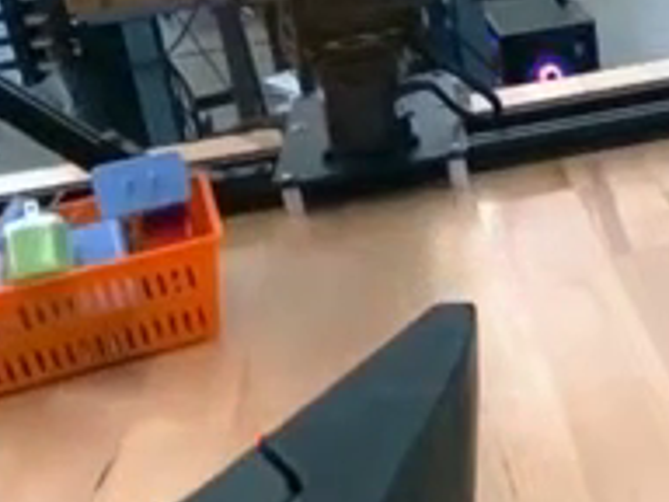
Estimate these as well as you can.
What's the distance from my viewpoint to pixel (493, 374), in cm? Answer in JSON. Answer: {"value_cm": 50.2}
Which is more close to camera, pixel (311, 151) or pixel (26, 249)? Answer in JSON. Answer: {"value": "pixel (26, 249)"}
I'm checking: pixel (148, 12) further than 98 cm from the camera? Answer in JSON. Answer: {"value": true}
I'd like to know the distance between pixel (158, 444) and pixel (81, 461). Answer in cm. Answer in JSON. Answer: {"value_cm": 3.2}
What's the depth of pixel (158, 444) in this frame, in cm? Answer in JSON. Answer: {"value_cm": 51.1}
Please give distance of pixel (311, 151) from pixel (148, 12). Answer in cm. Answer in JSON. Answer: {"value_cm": 131.3}
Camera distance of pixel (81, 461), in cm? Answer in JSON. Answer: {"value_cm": 51.3}
